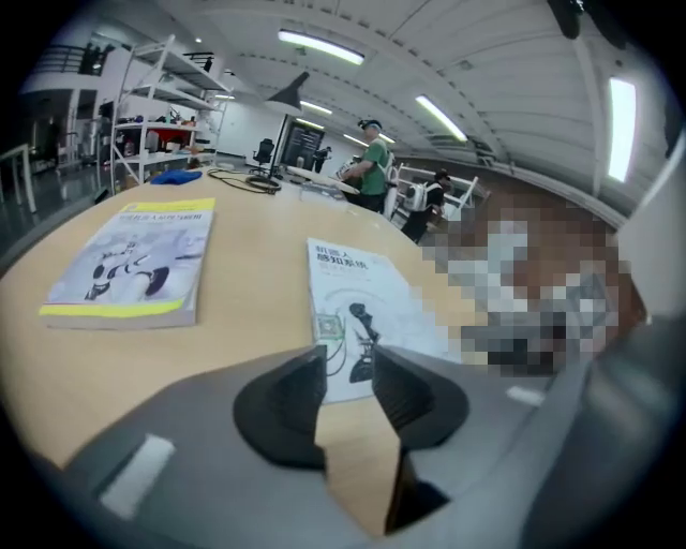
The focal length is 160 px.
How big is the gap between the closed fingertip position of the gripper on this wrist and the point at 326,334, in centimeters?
4.0

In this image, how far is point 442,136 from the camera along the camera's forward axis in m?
2.750

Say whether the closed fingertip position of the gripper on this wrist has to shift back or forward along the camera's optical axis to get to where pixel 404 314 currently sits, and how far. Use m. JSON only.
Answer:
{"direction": "forward", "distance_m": 0.100}

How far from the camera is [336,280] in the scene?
21.6cm

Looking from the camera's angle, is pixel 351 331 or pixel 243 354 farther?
pixel 351 331

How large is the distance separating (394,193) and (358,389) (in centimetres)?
185.4

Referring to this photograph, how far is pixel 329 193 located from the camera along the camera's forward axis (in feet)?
2.021

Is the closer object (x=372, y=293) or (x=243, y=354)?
(x=243, y=354)

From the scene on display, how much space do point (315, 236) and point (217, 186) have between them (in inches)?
14.70

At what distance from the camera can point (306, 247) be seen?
0.272m

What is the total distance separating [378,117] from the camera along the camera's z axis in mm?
3459

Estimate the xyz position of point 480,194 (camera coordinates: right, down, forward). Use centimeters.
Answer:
(280.8, -148.3, 258.8)

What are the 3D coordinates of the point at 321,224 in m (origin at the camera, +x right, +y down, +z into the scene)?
(-0.060, -0.106, 0.401)

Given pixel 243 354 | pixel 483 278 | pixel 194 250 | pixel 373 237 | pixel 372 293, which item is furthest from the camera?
pixel 483 278

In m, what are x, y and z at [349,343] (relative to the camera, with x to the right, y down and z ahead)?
(0.005, 0.072, 0.141)

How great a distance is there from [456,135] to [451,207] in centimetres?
135.9

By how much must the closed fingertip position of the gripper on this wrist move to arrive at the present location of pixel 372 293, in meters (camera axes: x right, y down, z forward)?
(0.031, -0.016, 0.114)

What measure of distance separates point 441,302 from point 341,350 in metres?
0.251

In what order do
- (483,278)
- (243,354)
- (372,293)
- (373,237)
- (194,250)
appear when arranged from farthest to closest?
(483,278) → (373,237) → (372,293) → (194,250) → (243,354)

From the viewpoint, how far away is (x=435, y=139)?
9.846ft

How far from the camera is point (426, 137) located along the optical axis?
3.160 m

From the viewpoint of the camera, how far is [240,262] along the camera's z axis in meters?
0.180

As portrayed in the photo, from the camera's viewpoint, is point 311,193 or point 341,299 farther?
point 311,193

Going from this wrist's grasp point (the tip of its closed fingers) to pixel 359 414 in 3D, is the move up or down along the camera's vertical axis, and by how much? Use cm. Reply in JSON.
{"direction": "down", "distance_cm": 5.3}

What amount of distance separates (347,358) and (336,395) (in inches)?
1.29

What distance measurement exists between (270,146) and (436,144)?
477.5 cm

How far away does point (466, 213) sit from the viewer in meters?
2.835
